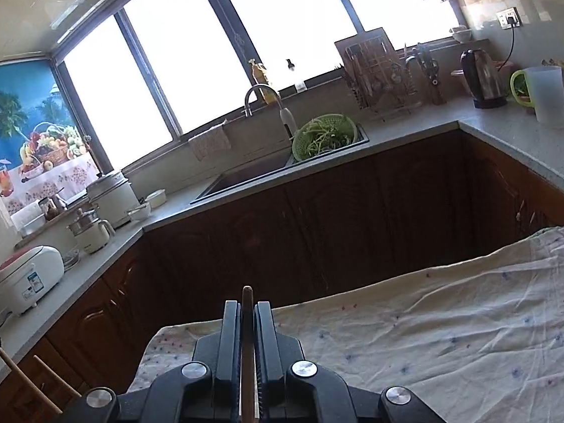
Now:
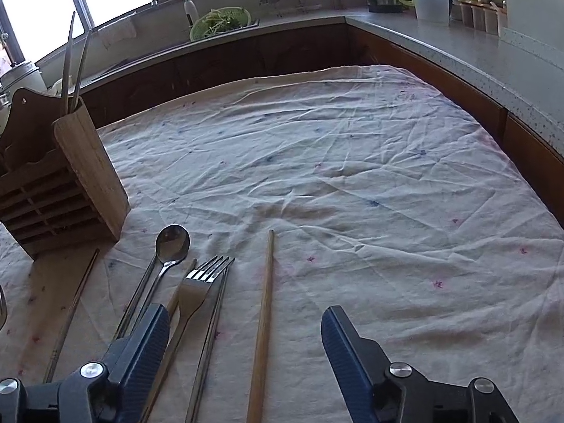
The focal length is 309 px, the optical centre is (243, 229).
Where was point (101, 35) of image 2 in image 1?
[193, 145]
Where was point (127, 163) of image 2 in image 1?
hidden
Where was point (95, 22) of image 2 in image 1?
[184, 129]
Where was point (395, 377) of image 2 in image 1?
on the gripper
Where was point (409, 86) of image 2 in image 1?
out of view
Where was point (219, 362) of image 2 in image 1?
out of view
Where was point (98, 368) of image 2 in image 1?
on the gripper
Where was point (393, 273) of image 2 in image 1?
out of view
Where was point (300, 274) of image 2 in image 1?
out of view
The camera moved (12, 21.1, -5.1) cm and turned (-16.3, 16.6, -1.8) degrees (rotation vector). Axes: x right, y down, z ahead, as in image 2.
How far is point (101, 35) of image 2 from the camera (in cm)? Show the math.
Match in image 1: (193, 145)
Lens distortion: too large to triangulate
Depth ≈ 143.5 cm
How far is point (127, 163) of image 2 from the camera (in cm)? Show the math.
Match in image 1: hidden, so can't triangulate
Depth ≈ 42.6 cm
